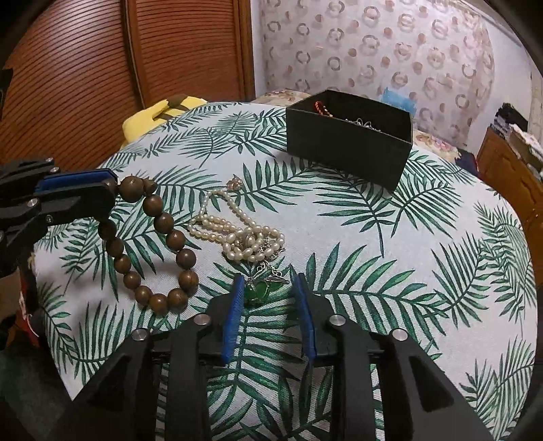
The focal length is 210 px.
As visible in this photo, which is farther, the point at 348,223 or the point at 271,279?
the point at 348,223

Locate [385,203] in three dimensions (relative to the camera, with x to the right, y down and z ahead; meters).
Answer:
(0.107, -0.024, 0.174)

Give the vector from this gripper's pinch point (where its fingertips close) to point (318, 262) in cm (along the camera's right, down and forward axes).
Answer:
(3.2, -1.4, 1.1)

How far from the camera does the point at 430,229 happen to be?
151 millimetres

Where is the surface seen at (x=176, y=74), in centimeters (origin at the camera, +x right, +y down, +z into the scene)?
(-45.0, -73.8, 72.0)

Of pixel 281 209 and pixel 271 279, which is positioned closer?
pixel 271 279

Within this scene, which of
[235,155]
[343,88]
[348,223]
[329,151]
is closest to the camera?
[348,223]

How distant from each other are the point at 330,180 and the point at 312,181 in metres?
0.018

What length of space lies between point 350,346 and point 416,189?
0.200m

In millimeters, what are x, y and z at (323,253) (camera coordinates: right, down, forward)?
(37, 18, 145)

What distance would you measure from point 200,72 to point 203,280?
1155 mm

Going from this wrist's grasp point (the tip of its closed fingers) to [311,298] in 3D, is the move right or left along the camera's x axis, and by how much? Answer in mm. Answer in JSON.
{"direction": "right", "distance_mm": 19}

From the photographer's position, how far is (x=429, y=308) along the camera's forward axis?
0.108m

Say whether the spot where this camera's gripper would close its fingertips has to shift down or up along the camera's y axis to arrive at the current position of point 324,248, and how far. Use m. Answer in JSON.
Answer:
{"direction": "up", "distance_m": 0.023}

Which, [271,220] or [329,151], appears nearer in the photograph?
[271,220]

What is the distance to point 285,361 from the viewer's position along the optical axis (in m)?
0.100

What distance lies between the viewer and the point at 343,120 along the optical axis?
6.42 inches

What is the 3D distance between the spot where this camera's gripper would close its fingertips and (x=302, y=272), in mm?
23

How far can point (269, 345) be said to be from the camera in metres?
0.107

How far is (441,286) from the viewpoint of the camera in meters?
0.116

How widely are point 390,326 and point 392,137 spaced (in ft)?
0.491

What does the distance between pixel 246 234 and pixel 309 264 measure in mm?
49

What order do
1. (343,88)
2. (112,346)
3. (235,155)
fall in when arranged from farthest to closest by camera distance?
1. (343,88)
2. (235,155)
3. (112,346)

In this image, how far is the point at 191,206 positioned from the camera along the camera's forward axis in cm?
18.4

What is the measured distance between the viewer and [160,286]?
0.132 metres

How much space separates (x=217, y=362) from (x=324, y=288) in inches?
3.36

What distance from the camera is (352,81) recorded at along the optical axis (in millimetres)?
1509
